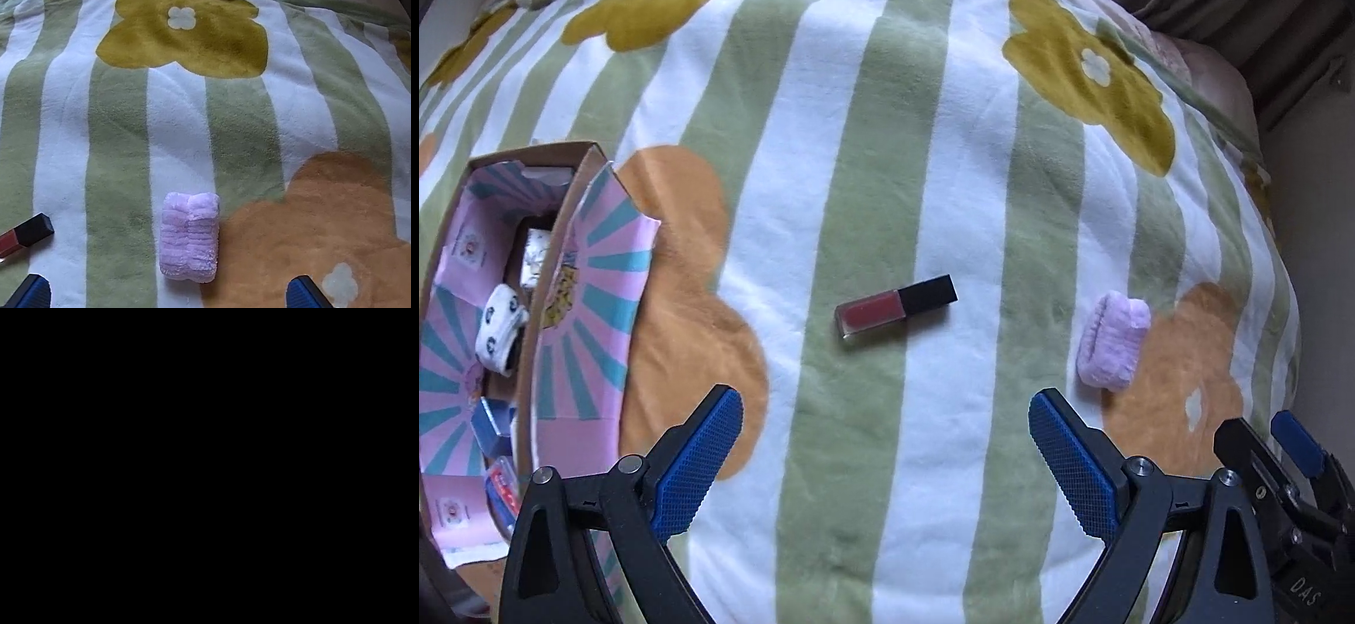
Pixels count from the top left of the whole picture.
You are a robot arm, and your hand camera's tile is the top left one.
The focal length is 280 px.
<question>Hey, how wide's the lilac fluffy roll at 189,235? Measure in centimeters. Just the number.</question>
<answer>5.2</answer>
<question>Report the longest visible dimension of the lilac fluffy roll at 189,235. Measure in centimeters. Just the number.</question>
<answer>7.6</answer>
